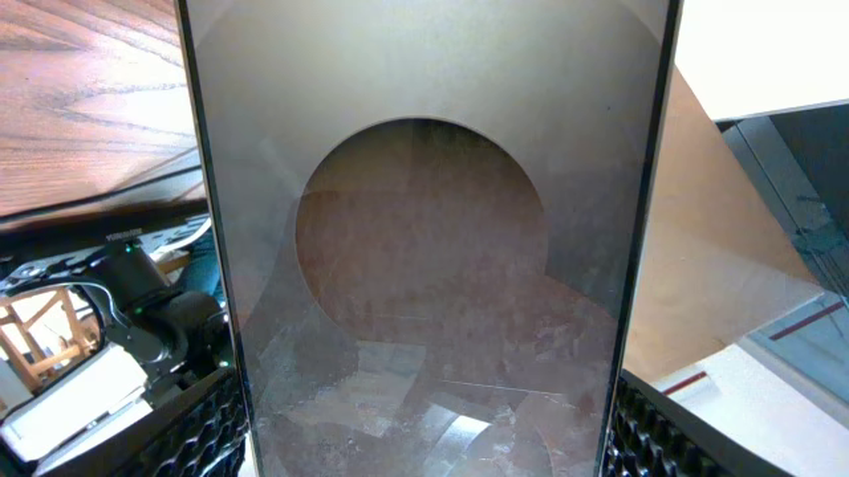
Q: Where does the phone located at 429,127 sit laterally compared with the fingertips in cm? Reply in plain English.
A: The lateral offset of the phone located at 429,127 from the gripper fingertips is 0.1 centimeters right.
Q: How far from the camera would you say the phone located at 429,127 is in cm? Reply in plain English.
A: The range from the camera to the phone located at 429,127 is 7.2 centimeters.
Q: Vertically, in the tool's frame, how far is it from the tool tip's line to the phone located at 429,127 in cm? Reply in plain English.
A: The vertical component of the phone located at 429,127's offset from the gripper axis, in the wrist image, is 5.7 centimeters up.
